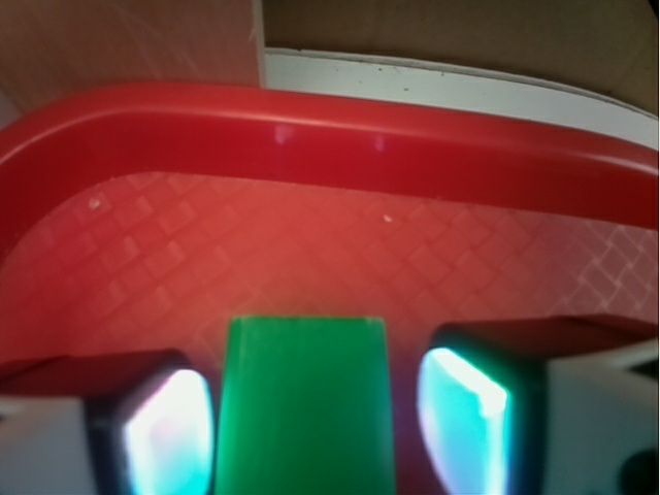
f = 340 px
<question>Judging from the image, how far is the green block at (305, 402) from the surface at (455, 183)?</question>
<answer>Approximately 0.065 meters.</answer>
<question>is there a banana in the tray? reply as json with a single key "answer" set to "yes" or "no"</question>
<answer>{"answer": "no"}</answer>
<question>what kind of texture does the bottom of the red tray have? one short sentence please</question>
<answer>it has a woven, basket-like texture.</answer>
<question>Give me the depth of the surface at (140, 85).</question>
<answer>Approximately 0.080 meters.</answer>
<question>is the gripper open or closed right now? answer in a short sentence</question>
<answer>the gripper is open.</answer>
